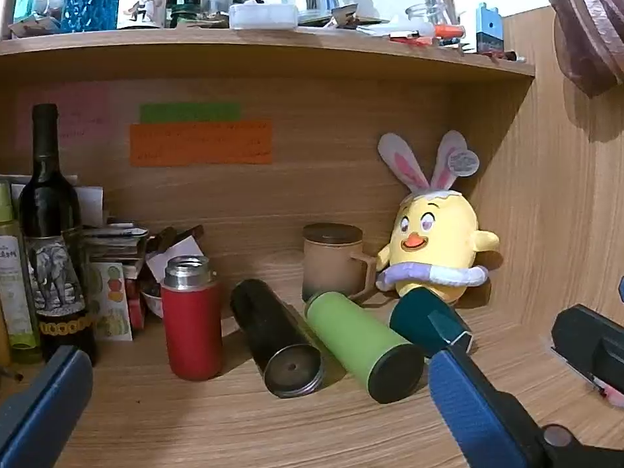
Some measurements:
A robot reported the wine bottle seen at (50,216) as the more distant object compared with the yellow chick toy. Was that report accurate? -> no
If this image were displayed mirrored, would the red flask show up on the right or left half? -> right
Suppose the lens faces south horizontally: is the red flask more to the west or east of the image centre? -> east
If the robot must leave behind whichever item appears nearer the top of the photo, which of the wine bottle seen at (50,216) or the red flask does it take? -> the red flask
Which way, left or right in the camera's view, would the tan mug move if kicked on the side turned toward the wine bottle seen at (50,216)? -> right
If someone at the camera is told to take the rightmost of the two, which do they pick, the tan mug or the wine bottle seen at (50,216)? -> the tan mug
